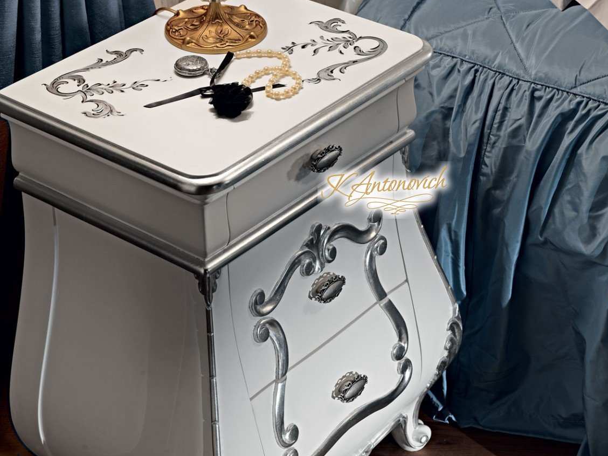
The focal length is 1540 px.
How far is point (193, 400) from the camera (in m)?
1.941
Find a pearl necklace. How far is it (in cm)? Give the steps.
Position in the image: (272, 74)
Edge pixels: (235, 53), (299, 90)
Size in pixels = √((299 − 235)² + (90 − 53)²) = 74 px
True size ≈ 9.5 cm
Depth = focal length × true size / size in pixels = 1540 × 9.5 / 74 = 197.7 cm
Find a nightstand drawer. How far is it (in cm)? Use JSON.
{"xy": [339, 396], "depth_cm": 210.8}
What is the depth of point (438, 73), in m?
2.292
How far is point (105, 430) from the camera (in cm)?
203.9
